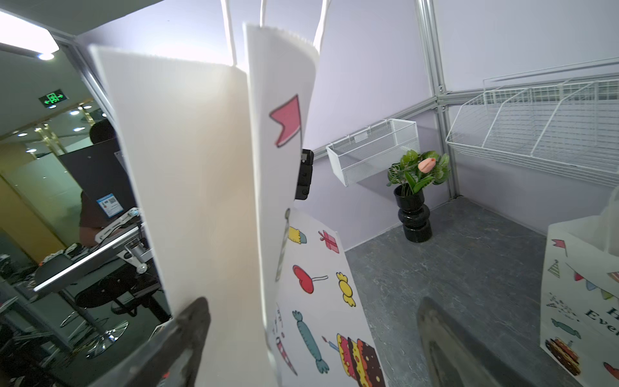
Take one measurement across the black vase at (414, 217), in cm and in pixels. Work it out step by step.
Actual span ≈ 17.3 cm
Edges: (410, 194), (419, 242)
Span in pixels = √((419 - 410)² + (242 - 194)²) = 49 px
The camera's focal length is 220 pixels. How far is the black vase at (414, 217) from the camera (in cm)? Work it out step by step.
Depth = focal length · actual span / span in pixels = 220 · 17.3 / 49 = 77.7 cm
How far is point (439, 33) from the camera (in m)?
0.71
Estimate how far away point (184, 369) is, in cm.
8.1
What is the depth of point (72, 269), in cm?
65.7
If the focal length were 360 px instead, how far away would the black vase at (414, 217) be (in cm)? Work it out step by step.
Depth = focal length · actual span / span in pixels = 360 · 17.3 / 49 = 127.1 cm
